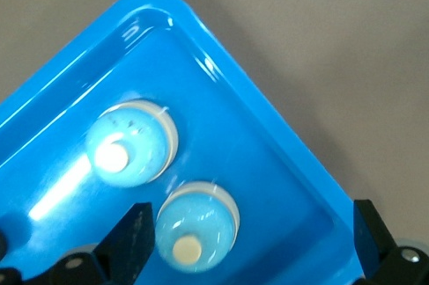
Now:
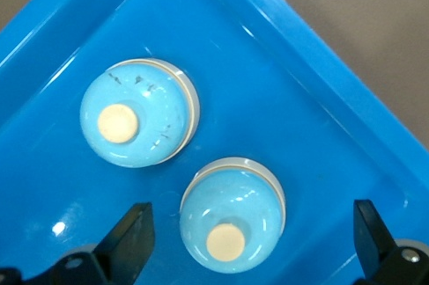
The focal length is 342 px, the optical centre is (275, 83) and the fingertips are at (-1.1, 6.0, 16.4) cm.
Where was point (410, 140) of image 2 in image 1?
[332, 186]
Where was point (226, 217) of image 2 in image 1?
[189, 231]
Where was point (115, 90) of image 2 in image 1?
[113, 131]
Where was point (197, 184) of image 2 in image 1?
[172, 202]
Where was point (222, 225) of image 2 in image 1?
[185, 237]
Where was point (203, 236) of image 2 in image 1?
[171, 244]
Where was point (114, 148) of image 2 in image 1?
[109, 174]
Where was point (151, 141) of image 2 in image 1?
[137, 170]
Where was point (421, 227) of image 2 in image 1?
[338, 251]
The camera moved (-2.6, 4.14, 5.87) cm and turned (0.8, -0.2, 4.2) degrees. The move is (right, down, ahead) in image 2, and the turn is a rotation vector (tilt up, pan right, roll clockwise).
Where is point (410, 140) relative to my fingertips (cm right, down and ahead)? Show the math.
Match in image 1: (332, 186)
Lens distortion: small
Without the rotation = (332, 186) rotated by (-0.8, 0.2, -4.2) degrees = (341, 187)
Shift in x = 341 − 410 = -69 px
Pixels from centre = 341 − 275 = 66 px
Depth = (focal length × move right − pixels from centre × move ahead) / shift = (342 × (-2.6) − 66 × 5.87) / (-69) = (-889.2 − 387.42) / (-69) = -1276.62 / (-69) = 18.5 cm
Right of the camera = (x − centre x) × depth / focal length = (410 − 275) × 18.5 / 342 = 7.3 cm
Down from the camera = (y − centre y) × depth / focal length = (140 − 83) × 18.5 / 342 = 3.1 cm
Offset = (right, down, depth) − fingertips = (7.3, 3.1, 18.5) − (-1.1, 6.0, 16.4) = (8.4, -2.9, 2.1) cm
If I closed now, would that point be between the fingertips? no
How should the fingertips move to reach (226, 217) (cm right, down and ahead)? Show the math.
Match in image 1: (189, 231)
Lens distortion: small
Without the rotation = (189, 231) rotated by (-0.8, 0.2, -4.2) degrees = (201, 242)
Shift in x = 201 − 226 = -25 px
Pixels from centre = 201 − 275 = -74 px
Depth = (focal length × move right − pixels from centre × move ahead) / shift = (342 × (-2.6) − (-74) × 5.87) / (-25) = (-889.2 − (-434.38)) / (-25) = -454.82 / (-25) = 18.2 cm
Right of the camera = (x − centre x) × depth / focal length = (226 − 275) × 18.2 / 342 = -2.6 cm
Down from the camera = (y − centre y) × depth / focal length = (217 − 83) × 18.2 / 342 = 7.1 cm
Offset = (right, down, depth) − fingertips = (-2.6, 7.1, 18.2) − (-1.1, 6.0, 16.4) = (-1.5, 1.1, 1.8) cm
If I closed now, would that point be between the fingertips? no
